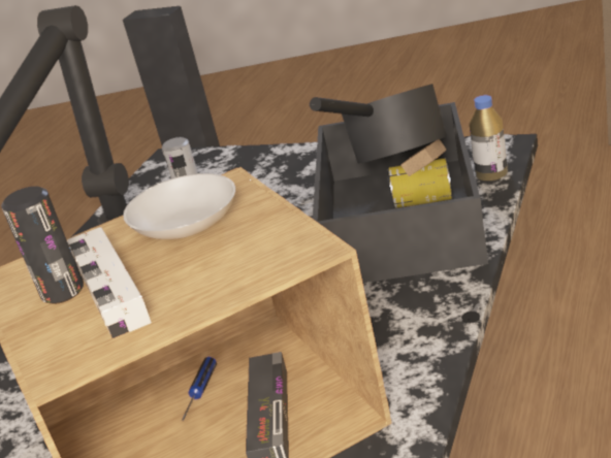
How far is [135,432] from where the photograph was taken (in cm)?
125.8

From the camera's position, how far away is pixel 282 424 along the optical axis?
1153 mm

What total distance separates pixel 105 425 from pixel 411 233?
0.536 m

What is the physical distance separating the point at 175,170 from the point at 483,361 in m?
1.167

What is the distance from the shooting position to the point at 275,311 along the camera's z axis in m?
1.426

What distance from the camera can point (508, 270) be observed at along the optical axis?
114.30 inches

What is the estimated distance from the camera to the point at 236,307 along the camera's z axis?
1001 mm

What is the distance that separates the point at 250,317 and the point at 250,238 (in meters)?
0.310

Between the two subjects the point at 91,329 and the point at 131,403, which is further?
the point at 131,403

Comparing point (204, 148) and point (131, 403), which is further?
point (204, 148)

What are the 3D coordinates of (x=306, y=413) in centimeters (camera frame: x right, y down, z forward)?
(0.1, 24.5, 121.9)

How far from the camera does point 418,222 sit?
1.414 meters

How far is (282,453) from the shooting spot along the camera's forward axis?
1.126 meters

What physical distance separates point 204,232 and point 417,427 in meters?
0.366

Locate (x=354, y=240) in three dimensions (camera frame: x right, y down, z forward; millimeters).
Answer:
(77, 19, 1435)

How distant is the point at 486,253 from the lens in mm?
1437
